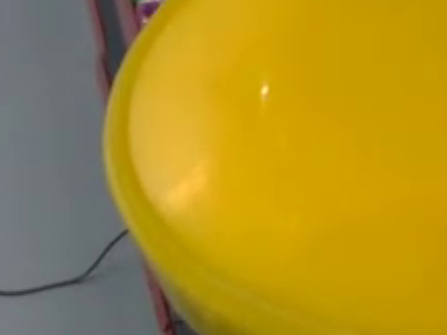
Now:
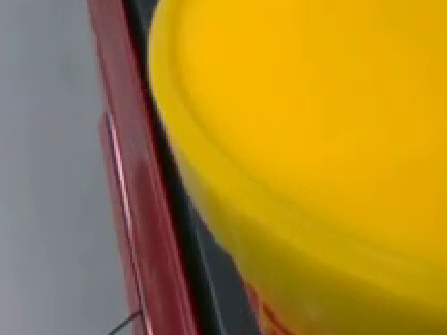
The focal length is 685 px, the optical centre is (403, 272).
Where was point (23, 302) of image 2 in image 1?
[33, 217]
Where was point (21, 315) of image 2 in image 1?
[32, 227]
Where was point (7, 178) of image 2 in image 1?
[12, 110]
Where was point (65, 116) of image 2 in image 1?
[64, 56]
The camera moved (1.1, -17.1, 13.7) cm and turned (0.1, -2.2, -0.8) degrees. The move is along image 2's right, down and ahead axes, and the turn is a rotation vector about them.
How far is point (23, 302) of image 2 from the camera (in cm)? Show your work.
Same point in image 1: (33, 217)
Lens distortion: small
With the camera's turn undone = (33, 217) rotated by (-0.1, 2.2, 0.8) degrees = (67, 214)
Parallax in y = 214 − 302 = -88 px
Pixels from centre = 214 − 272 = -58 px
Depth = (focal length × move down − pixels from centre × move ahead) / parallax = (685 × (-17.1) − (-58) × 13.7) / (-88) = (-11713.5 − (-794.6)) / (-88) = -10918.9 / (-88) = 124.1 cm
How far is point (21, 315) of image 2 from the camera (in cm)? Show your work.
Same point in image 1: (32, 227)
Lens distortion: small
With the camera's turn undone = (32, 227) rotated by (-0.1, 2.2, 0.8) degrees = (66, 224)
Parallax in y = 224 − 315 = -91 px
Pixels from centre = 224 − 272 = -48 px
Depth = (focal length × move down − pixels from centre × move ahead) / parallax = (685 × (-17.1) − (-48) × 13.7) / (-91) = (-11713.5 − (-657.6)) / (-91) = -11055.9 / (-91) = 121.5 cm
